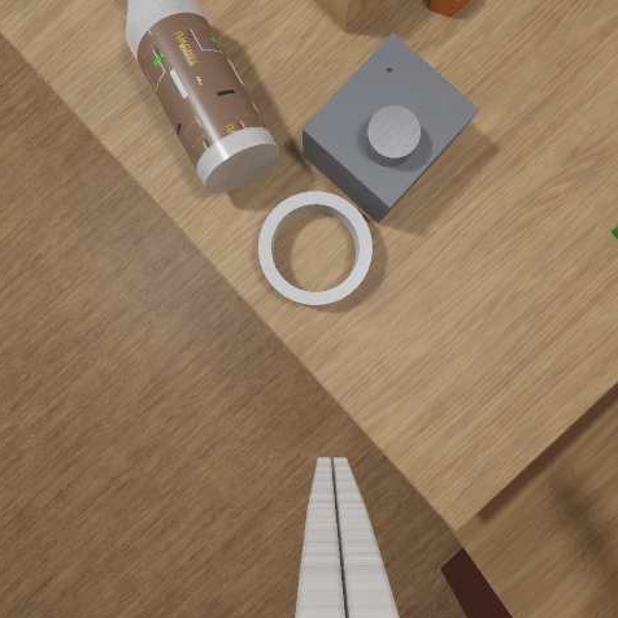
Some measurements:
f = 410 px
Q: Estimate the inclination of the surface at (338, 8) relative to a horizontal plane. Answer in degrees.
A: 90 deg
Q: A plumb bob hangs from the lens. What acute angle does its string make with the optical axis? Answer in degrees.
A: 2 deg
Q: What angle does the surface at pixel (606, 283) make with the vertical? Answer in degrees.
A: 90 deg
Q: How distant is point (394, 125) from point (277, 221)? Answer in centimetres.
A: 11.9 centimetres
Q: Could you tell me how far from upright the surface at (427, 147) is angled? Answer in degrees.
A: 90 deg
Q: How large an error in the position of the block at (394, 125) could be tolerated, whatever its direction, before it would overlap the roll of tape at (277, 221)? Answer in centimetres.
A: 1.0 centimetres
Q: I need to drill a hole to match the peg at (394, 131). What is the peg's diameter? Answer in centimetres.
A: 4.0 centimetres
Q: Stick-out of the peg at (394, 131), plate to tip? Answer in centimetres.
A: 1.8 centimetres
